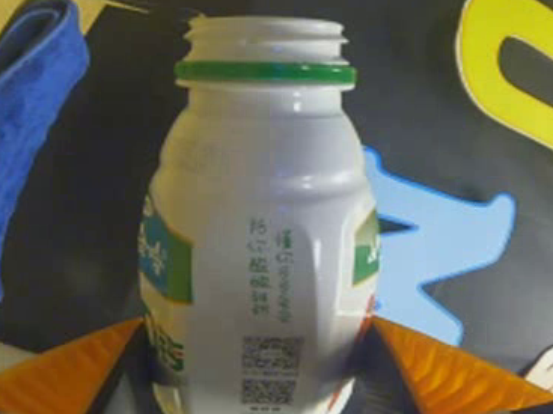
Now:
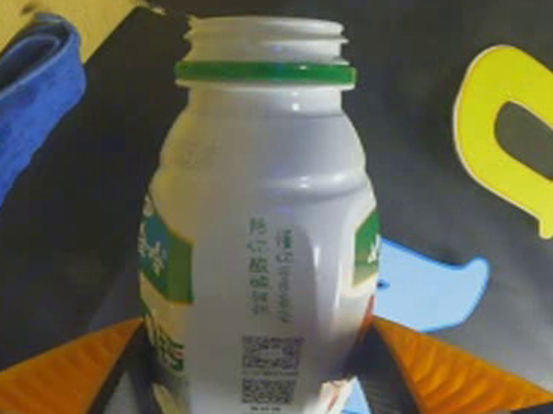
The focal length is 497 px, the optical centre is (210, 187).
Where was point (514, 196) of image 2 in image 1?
[528, 129]
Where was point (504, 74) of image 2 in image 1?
[499, 10]
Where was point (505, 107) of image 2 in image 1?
[506, 42]
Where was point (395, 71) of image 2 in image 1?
[391, 16]
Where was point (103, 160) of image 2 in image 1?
[117, 132]
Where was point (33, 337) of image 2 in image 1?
[72, 316]
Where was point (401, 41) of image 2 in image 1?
out of view
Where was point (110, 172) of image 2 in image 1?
[126, 143]
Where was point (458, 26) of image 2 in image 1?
out of view
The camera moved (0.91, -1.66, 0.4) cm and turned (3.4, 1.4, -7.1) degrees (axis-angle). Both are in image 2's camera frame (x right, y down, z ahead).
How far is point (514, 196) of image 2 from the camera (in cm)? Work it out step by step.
Match in image 1: (528, 129)
Lens distortion: too large to triangulate
Depth by eye ≈ 59.0 cm
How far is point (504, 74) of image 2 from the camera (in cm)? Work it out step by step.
Match in image 1: (499, 10)
Lens distortion: too large to triangulate
Depth by eye ≈ 56.8 cm
